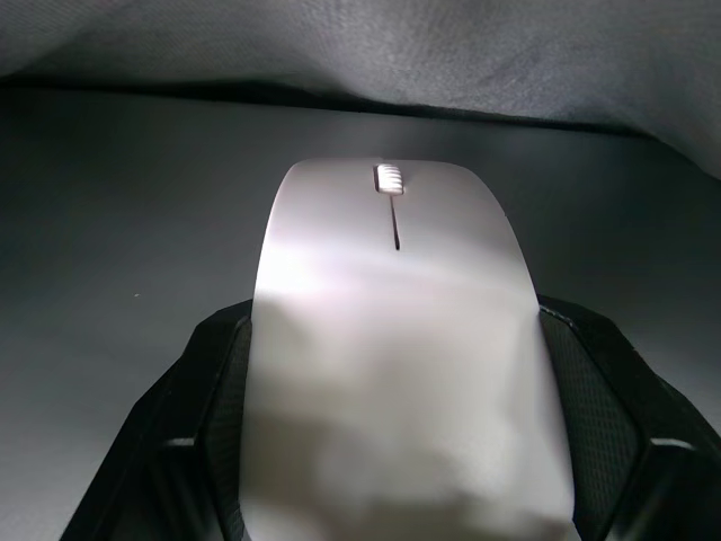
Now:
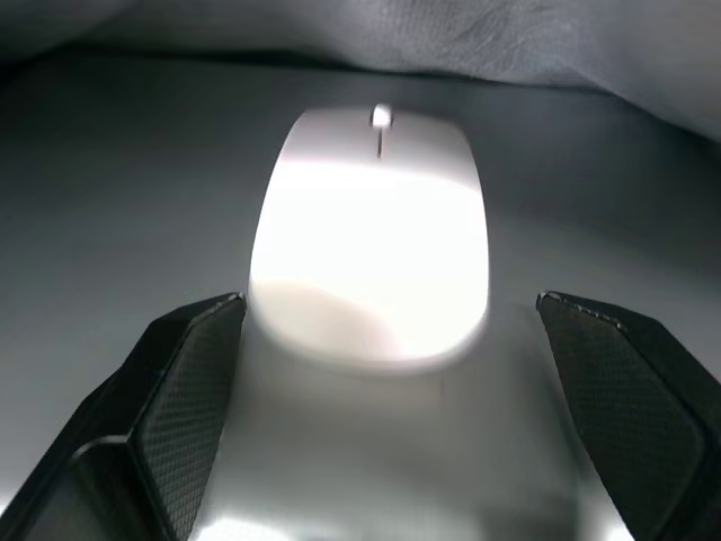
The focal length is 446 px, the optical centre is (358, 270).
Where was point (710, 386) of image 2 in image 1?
on the gripper
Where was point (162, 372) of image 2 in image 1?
on the gripper
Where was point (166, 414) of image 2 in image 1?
on the gripper
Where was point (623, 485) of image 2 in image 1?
on the gripper
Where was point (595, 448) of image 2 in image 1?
on the gripper
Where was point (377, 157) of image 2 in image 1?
moved
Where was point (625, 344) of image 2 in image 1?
on the gripper
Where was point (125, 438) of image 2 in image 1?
on the gripper
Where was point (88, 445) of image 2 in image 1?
on the gripper
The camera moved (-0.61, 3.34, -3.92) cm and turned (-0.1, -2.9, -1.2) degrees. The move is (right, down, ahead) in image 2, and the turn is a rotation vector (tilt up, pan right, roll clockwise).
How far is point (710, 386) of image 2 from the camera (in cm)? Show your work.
Same point in image 1: it moves with the camera, so can't triangulate
Estimated depth ≈ 6.1 cm
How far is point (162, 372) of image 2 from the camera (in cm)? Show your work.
Same point in image 1: it moves with the camera, so can't triangulate
Estimated depth ≈ 6.3 cm
